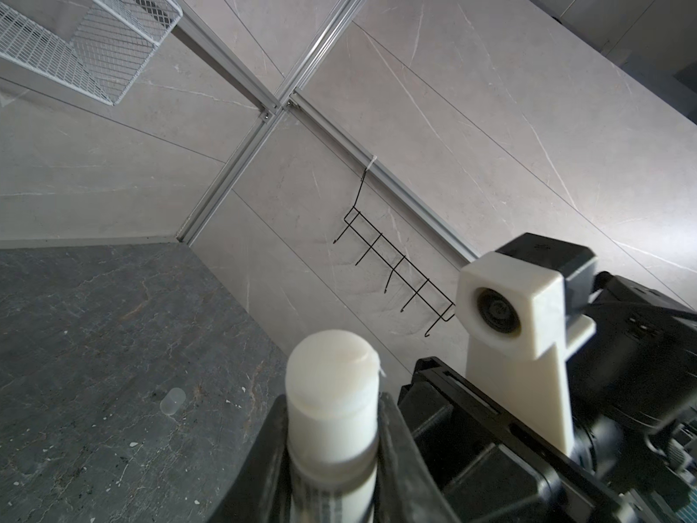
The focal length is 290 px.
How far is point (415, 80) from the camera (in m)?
0.694
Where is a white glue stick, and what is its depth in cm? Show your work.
Location: (333, 362)
Endpoints: (288, 426), (377, 426)
Size in the image = 377 - 288 = 89 px
Actual size: about 2.0 cm
Depth = focal length * actual size / size in the image = 290 * 2.0 / 89 = 6.5 cm
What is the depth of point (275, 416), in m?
0.081
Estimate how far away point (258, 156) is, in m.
0.792
